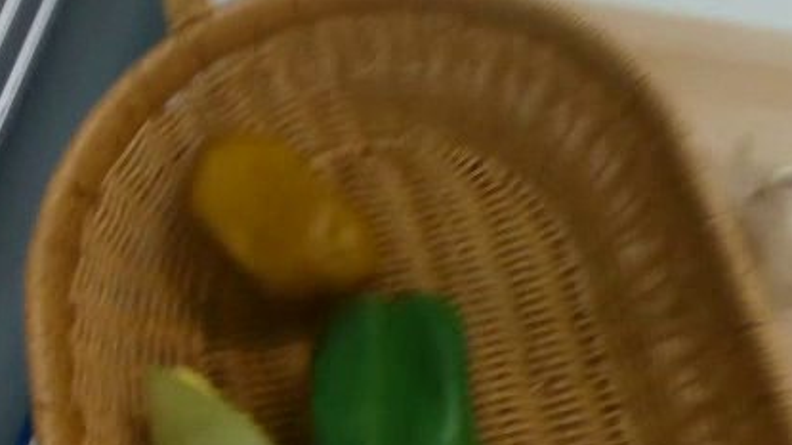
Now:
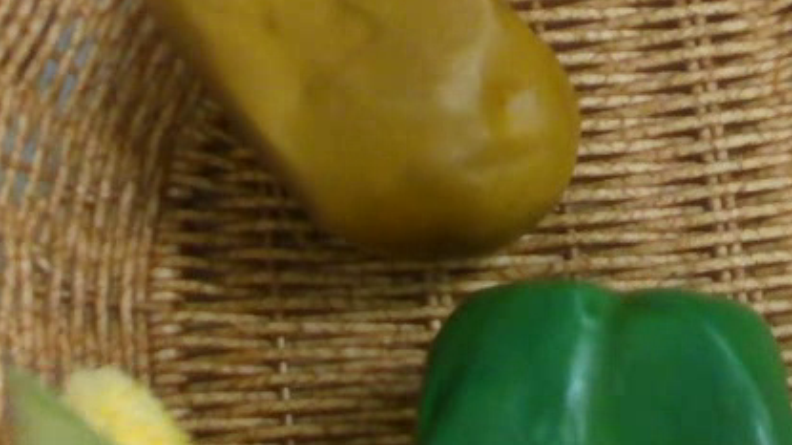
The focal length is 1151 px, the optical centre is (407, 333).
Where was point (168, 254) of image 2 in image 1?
[199, 329]
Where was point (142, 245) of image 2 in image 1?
[185, 326]
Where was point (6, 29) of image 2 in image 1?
[116, 230]
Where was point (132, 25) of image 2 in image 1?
[171, 227]
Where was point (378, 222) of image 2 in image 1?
[289, 290]
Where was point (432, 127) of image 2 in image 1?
[307, 245]
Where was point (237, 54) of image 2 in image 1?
[221, 226]
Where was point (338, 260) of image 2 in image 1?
[278, 324]
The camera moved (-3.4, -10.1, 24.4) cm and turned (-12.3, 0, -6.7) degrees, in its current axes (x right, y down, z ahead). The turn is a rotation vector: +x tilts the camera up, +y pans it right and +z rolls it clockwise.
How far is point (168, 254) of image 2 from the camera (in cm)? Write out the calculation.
Same point in image 1: (199, 329)
Lens distortion: small
With the camera's turn undone = (199, 329) rotated by (12.3, 0, 6.7) degrees = (210, 53)
Parallax in y = 53 - 254 = -201 px
Pixels from centre = 53 - 333 = -280 px
Depth = (focal length · move down - pixels from centre · move ahead) / parallax = (1151 · (-10.1) - (-280) · 24.4) / (-201) = (-11625.1 - (-6832)) / (-201) = -4793.1 / (-201) = 23.8 cm
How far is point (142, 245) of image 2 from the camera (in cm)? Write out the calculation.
Same point in image 1: (185, 326)
Lens distortion: small
With the camera's turn undone = (185, 326) rotated by (12.3, 0, 6.7) degrees = (196, 48)
Parallax in y = 48 - 245 = -197 px
Pixels from centre = 48 - 333 = -285 px
Depth = (focal length · move down - pixels from centre · move ahead) / parallax = (1151 · (-10.1) - (-285) · 24.4) / (-197) = (-11625.1 - (-6954)) / (-197) = -4671.1 / (-197) = 23.7 cm
